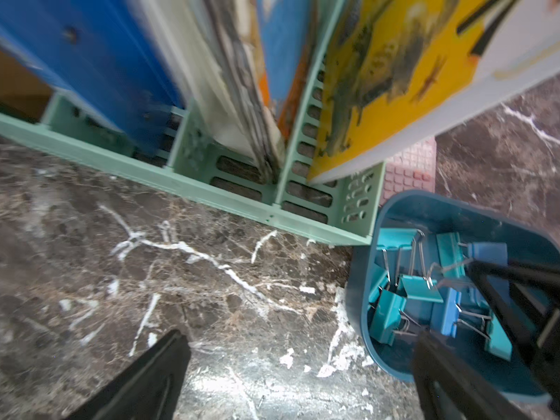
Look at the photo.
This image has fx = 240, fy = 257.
1. How do I get my jaws over to the green organizer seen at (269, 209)? Need all three directions. (in mm) Reply in plain English.
The end effector reaches the green organizer with its fingertips after moving 22 millimetres to the left, 8 millimetres up and 97 millimetres forward.
2. how far ahead along the gripper direction is the teal clip seen at (386, 321)
(in mm) Reply in plain English.
The gripper's remaining advance to be level with the teal clip seen at (386, 321) is 117 millimetres.
3. Please say if the teal clip seen at (386, 321) is on the left or right of the tool. Reply in plain English.
To center on the teal clip seen at (386, 321), the arm must translate right.
